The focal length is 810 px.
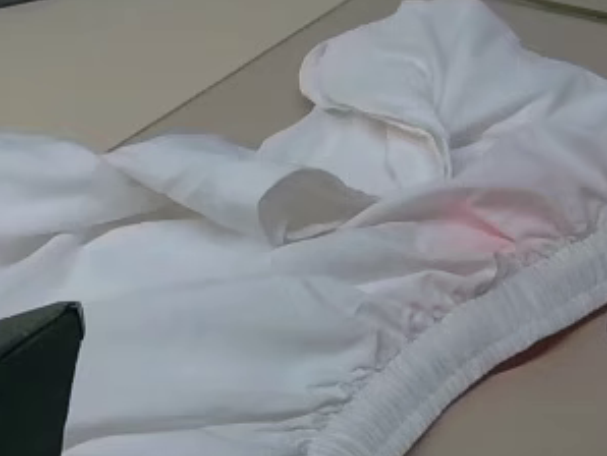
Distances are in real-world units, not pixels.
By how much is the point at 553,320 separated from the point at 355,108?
15.7 cm

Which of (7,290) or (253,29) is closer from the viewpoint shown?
(7,290)

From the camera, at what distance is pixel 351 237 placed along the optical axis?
32.5 cm

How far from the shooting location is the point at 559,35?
0.479m

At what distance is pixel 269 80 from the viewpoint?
1.534 ft

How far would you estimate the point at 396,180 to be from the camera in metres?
0.361

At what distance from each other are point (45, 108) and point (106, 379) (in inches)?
9.42

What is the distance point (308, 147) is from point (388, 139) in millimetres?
38

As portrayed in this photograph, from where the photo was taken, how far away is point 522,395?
275 mm

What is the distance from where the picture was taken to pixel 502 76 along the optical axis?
0.403 metres

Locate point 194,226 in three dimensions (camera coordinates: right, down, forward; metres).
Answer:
(-0.047, 0.000, 0.336)

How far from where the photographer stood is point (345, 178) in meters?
0.368

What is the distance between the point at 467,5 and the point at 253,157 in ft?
0.622

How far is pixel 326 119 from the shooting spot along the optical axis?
0.407m

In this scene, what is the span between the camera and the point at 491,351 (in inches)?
11.34

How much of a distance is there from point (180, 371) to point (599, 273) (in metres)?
0.163

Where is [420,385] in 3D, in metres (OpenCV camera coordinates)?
(0.040, 0.055, 0.277)

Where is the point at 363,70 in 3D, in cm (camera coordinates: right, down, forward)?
(3.0, -8.2, 42.5)

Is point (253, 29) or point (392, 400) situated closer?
point (392, 400)

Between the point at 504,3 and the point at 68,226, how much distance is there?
0.319 m

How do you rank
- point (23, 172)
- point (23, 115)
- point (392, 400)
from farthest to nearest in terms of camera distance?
point (23, 115)
point (23, 172)
point (392, 400)

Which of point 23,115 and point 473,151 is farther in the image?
point 23,115

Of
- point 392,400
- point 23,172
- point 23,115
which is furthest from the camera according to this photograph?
point 23,115
